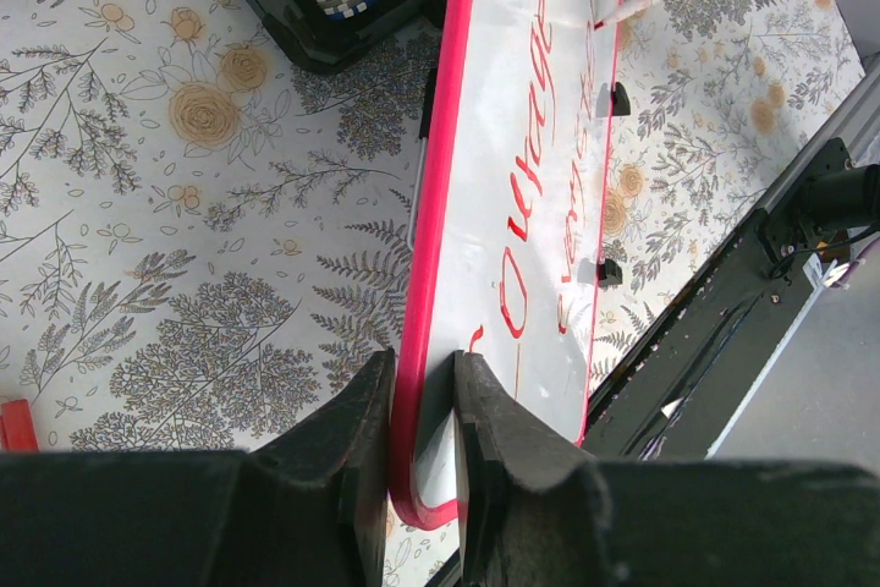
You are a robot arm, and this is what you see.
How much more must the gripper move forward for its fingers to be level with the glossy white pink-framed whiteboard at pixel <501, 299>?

35 millimeters.

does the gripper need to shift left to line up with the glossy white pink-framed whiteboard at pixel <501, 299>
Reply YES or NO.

NO.

